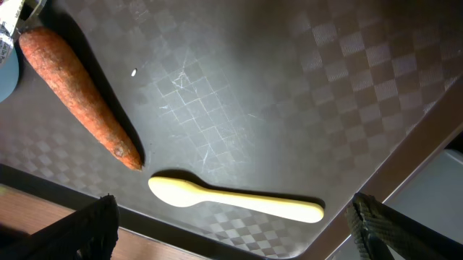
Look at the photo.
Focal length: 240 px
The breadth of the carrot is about 0.9 inches.
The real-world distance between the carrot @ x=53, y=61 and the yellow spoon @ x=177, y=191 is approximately 5.4 inches.
